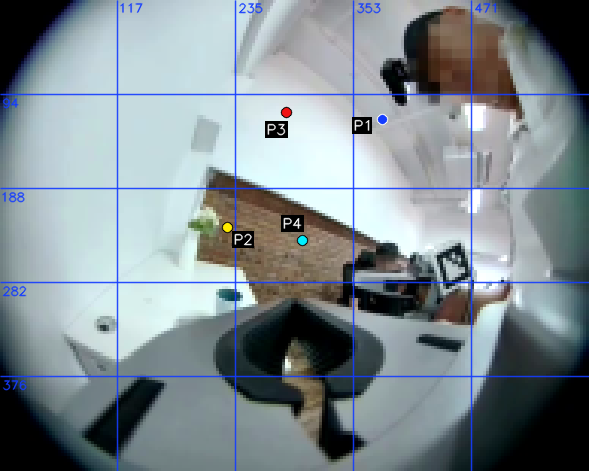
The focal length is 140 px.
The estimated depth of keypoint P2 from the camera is 106.6 cm.
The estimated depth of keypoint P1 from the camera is 139.7 cm.
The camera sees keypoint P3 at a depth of 99.1 cm.
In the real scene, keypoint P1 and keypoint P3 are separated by 147.0 cm, point to point.
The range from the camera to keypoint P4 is 141.9 cm.
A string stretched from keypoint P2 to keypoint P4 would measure 72.8 cm.
